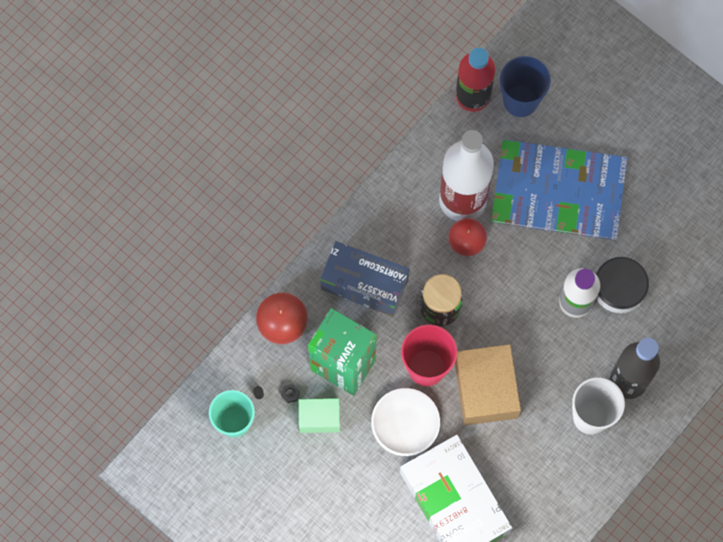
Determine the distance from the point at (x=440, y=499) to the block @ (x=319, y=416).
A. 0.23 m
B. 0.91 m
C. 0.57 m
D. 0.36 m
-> A.
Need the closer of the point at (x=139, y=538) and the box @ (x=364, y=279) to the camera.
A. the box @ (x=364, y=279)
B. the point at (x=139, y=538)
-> A.
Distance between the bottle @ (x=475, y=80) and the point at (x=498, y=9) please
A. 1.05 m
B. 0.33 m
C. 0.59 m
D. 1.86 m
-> A.
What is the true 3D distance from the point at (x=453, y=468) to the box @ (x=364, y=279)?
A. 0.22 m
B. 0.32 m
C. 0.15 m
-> B.
